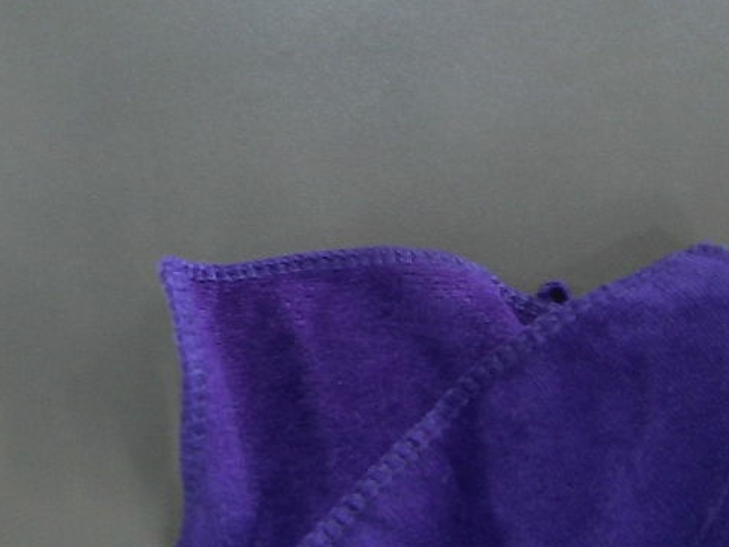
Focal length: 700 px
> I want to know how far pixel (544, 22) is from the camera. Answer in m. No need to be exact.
~0.20 m.
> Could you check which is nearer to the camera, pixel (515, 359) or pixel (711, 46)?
Pixel (515, 359).
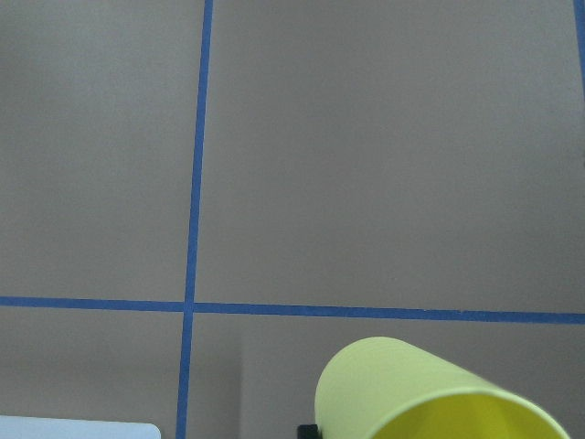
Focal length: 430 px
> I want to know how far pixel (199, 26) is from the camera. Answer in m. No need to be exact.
~0.48 m.
